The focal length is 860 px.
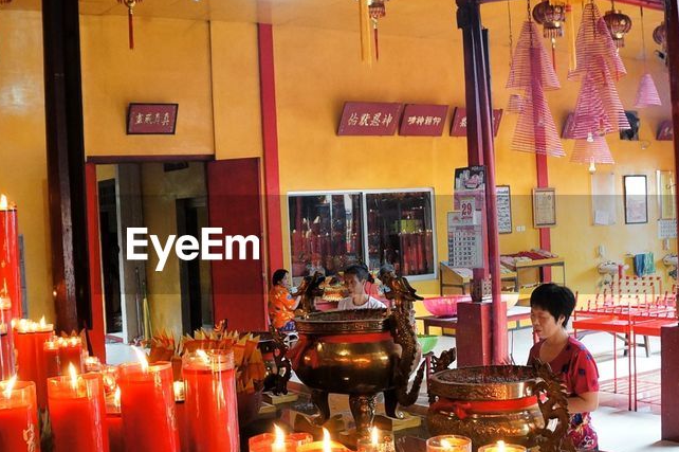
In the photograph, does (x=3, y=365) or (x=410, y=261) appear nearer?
(x=3, y=365)

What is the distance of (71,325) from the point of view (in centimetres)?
272

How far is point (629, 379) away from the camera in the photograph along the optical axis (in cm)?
641

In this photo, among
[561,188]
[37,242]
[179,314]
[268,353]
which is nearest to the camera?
[268,353]

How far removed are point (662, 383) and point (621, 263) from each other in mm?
6915

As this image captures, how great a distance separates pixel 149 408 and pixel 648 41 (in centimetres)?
1129

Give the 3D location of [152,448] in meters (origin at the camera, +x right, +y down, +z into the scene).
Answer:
(-0.24, 0.29, 1.11)

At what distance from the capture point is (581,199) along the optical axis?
36.0ft

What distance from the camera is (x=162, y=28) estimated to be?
25.0ft

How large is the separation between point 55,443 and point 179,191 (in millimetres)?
7647

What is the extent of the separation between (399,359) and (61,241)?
54.1 inches

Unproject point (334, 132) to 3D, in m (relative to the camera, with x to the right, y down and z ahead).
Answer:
(-0.05, -0.92, 8.58)

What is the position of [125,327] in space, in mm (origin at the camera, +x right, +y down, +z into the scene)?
(-2277, 1080, 9049)

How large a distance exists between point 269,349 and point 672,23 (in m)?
3.46

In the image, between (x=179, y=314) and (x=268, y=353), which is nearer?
(x=268, y=353)

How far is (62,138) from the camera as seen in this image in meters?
2.69

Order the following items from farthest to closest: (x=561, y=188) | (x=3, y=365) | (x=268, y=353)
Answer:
(x=561, y=188), (x=268, y=353), (x=3, y=365)

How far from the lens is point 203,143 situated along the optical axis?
7.82 m

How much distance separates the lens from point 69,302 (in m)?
2.68

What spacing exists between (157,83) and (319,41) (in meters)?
1.77

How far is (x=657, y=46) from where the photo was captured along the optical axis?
441 inches

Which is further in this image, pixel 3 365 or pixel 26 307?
pixel 26 307

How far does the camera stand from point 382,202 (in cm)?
898
